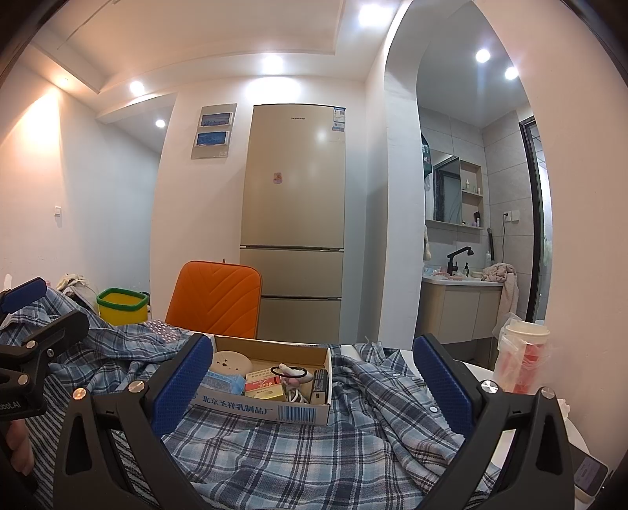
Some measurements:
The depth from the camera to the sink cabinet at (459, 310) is 1.32 m.
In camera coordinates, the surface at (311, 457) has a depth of 0.21 m.
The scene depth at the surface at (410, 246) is 1.29 m.
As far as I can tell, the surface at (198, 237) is 1.64 m from the camera.
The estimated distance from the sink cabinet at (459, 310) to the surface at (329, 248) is 0.94 m.
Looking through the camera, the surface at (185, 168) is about 1.60 m away.
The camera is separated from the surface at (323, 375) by 0.32 m.
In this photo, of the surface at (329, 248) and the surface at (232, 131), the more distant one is the surface at (232, 131).
